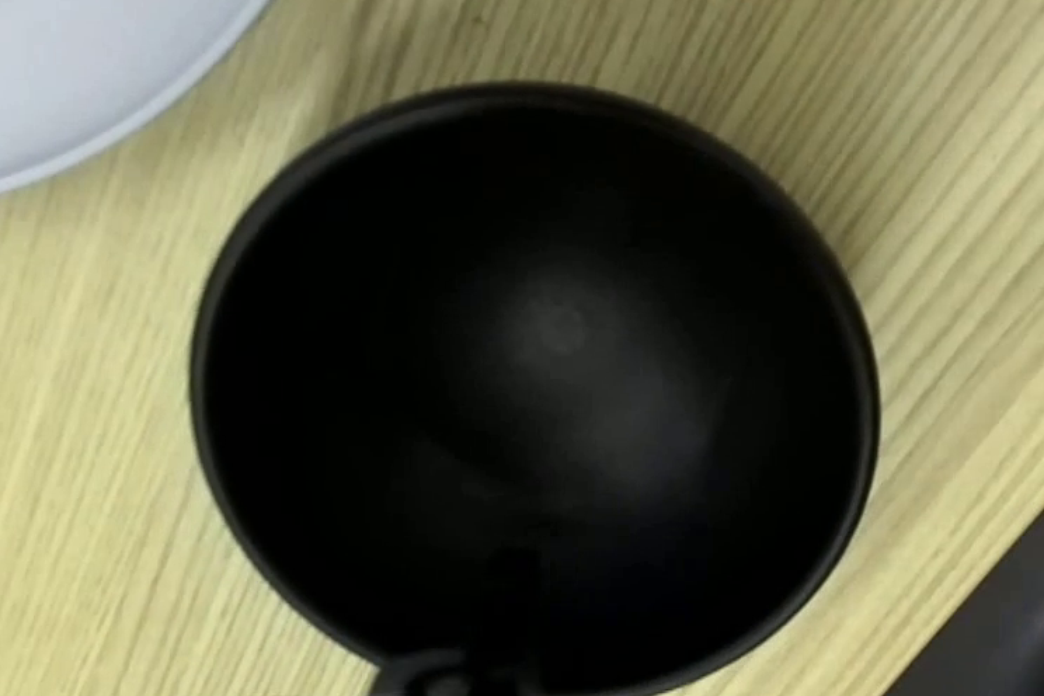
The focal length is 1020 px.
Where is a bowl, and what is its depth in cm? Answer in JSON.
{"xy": [539, 390], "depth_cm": 22.9}
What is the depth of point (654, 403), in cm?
22.8
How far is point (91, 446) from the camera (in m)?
0.256
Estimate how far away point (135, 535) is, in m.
0.268
